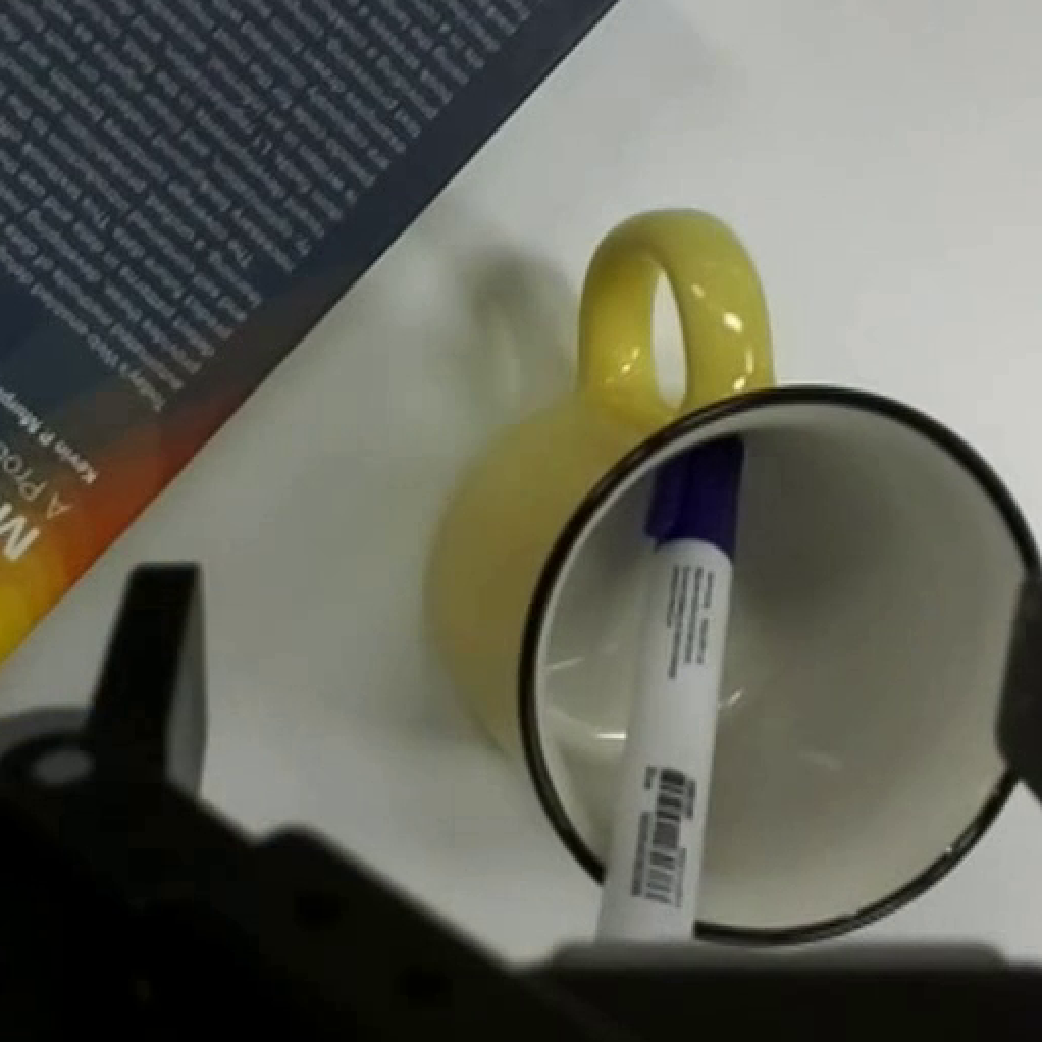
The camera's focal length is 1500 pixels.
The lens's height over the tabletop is 31.4 centimeters.
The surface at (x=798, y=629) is 2.7 centimeters above the tabletop.
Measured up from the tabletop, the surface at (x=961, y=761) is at 8.2 centimeters.
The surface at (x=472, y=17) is 4.7 centimeters above the tabletop.
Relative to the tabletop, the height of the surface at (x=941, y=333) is 0.0 centimeters.
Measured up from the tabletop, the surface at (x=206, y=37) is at 4.6 centimeters.
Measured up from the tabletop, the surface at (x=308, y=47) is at 4.7 centimeters.
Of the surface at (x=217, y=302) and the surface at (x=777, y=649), the surface at (x=217, y=302) is higher.
